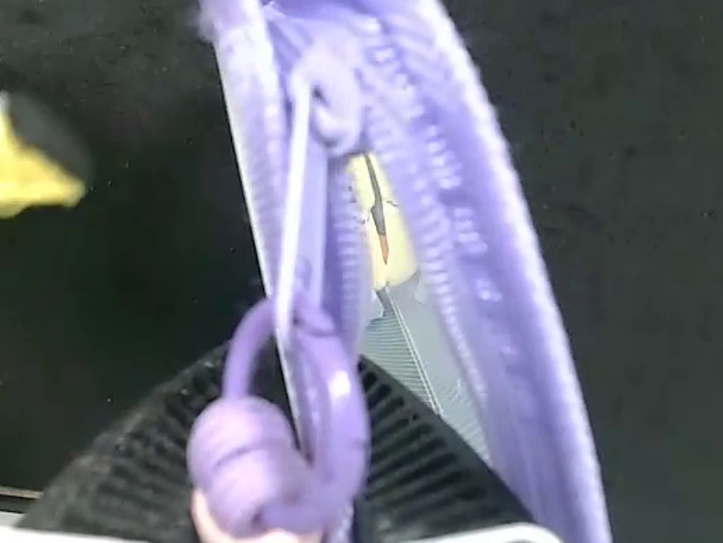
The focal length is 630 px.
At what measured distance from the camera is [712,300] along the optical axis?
346 millimetres

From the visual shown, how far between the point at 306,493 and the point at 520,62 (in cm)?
27.6

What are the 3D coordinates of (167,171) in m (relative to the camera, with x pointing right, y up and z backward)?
(-0.085, 0.044, -0.272)

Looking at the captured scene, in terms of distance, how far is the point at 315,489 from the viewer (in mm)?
93

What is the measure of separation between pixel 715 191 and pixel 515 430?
11.59 inches

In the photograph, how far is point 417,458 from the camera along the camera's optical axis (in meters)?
0.103

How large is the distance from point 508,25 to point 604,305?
0.148 metres

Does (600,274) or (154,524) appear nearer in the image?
(154,524)

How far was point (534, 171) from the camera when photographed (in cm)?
32.0

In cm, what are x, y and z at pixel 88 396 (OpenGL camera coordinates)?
(-11.7, -5.4, -26.7)

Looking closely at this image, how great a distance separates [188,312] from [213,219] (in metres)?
0.043

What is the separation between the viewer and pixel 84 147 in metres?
0.263

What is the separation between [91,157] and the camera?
264 millimetres

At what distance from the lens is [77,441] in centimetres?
26.7

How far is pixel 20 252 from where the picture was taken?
0.844ft

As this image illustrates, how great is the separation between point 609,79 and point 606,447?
18.6 centimetres

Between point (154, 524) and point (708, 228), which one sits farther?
point (708, 228)

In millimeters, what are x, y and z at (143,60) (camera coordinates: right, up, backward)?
(-94, 91, -269)

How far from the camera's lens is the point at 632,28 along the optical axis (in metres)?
0.333

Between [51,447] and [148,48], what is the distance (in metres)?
0.176

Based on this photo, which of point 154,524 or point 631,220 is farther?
point 631,220
